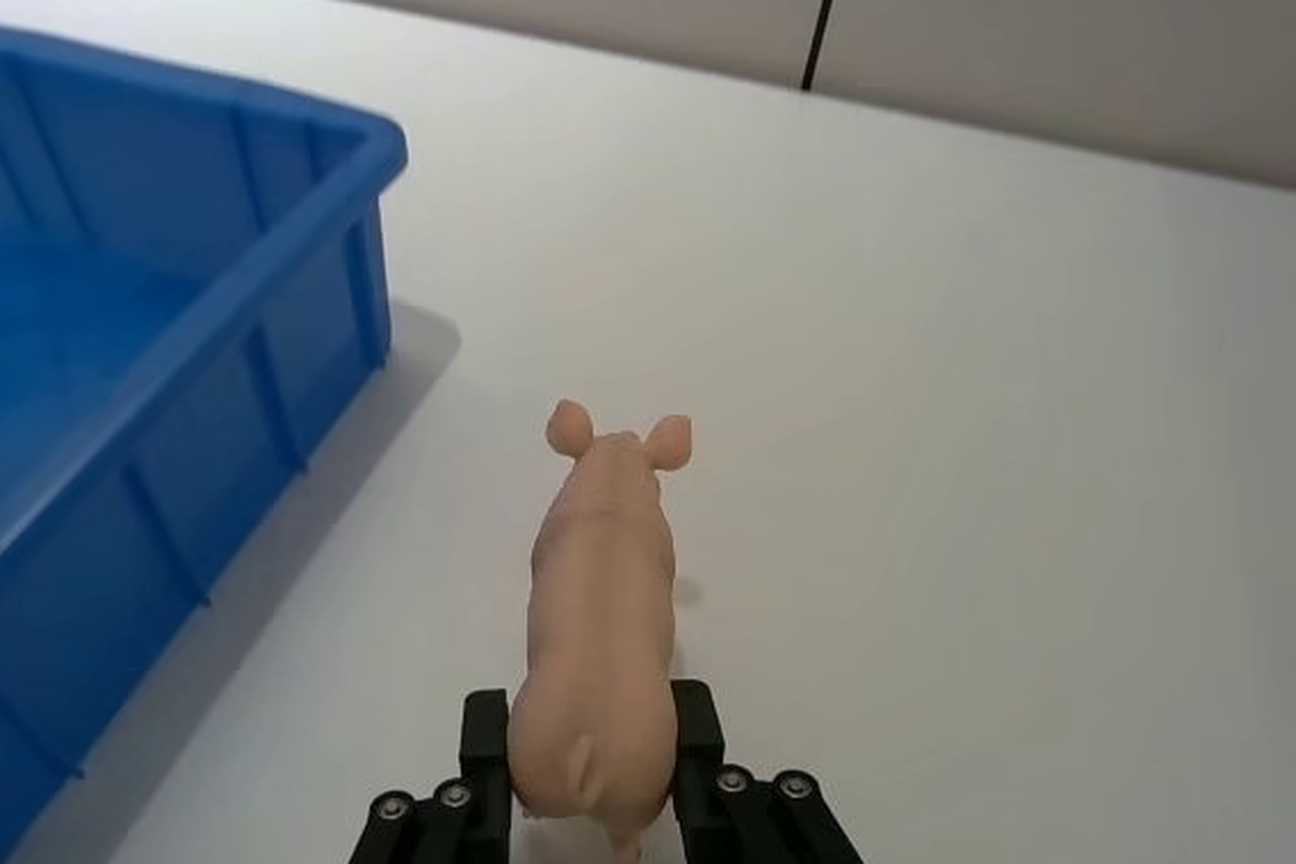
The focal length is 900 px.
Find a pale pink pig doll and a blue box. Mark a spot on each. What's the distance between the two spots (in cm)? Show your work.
Pale pink pig doll: pixel (594, 716), depth ≈ 15.3 cm
Blue box: pixel (112, 295), depth ≈ 29.3 cm
Difference in the image plane ≈ 18.4 cm
Depth difference = 29.3 - 15.3 = 14.0 cm
Total distance = √(difference in the image plane² + depth difference²) = √(18.4² + 14.0²) = 23.1 cm
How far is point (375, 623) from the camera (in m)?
0.221
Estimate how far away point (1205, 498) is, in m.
0.263
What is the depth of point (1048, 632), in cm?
22.9
